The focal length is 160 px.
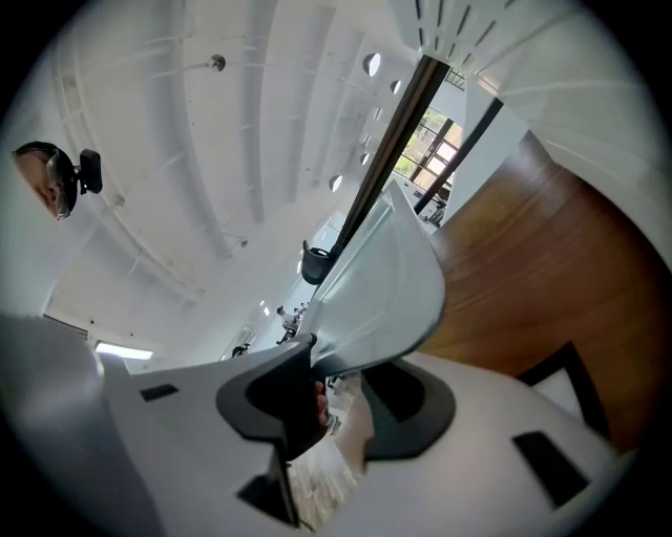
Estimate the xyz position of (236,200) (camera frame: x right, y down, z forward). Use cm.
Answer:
(-232.3, -152.0, 324.1)

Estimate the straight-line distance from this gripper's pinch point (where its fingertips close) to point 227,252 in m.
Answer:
4.583

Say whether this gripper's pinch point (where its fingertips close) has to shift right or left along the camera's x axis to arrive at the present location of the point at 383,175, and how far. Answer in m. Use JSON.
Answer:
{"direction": "right", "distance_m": 0.173}

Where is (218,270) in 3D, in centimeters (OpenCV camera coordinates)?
(-308.1, 12.9, 365.3)

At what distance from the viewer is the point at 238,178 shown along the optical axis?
115.50 inches

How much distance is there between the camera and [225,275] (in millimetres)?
3878

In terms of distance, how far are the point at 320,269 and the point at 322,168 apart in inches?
214.33

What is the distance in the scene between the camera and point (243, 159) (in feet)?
8.943

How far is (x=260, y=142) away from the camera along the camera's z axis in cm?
269.5

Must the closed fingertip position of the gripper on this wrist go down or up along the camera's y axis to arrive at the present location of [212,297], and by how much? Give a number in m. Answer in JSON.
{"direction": "down", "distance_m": 0.785}

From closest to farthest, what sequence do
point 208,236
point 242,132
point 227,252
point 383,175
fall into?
point 383,175 → point 242,132 → point 208,236 → point 227,252

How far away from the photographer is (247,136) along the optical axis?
7.940 feet

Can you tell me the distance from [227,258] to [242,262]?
0.530 metres

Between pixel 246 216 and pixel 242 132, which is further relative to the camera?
pixel 246 216

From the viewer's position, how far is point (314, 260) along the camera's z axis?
2.548 ft

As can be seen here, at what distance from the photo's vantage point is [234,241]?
12.253ft

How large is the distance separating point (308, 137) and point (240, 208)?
8.664ft

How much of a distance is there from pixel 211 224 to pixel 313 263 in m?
3.324

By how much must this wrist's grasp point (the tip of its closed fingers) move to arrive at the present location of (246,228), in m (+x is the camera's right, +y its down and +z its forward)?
(-2.524, -1.108, 3.995)

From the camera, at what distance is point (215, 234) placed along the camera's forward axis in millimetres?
3062

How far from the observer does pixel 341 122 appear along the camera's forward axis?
4.078 m

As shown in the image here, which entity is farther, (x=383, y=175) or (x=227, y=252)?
(x=227, y=252)

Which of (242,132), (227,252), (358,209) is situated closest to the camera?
(358,209)

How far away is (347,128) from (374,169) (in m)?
5.921

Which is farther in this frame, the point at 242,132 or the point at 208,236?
the point at 208,236

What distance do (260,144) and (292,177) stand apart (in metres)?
1.736

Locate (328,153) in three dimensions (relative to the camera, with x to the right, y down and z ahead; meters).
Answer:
(-0.247, -3.757, 4.692)
